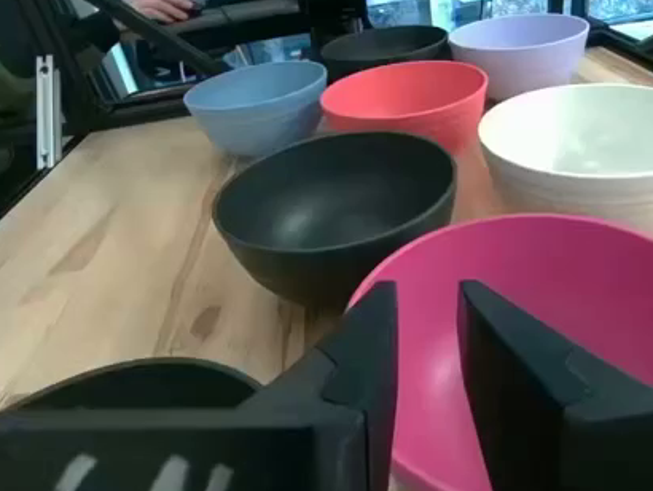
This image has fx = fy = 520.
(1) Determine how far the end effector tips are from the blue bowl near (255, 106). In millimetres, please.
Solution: About 408 millimeters
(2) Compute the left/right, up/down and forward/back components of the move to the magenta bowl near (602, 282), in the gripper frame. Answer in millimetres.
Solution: Right by 89 millimeters, down by 57 millimeters, forward by 114 millimeters
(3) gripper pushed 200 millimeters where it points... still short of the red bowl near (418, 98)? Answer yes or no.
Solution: Yes
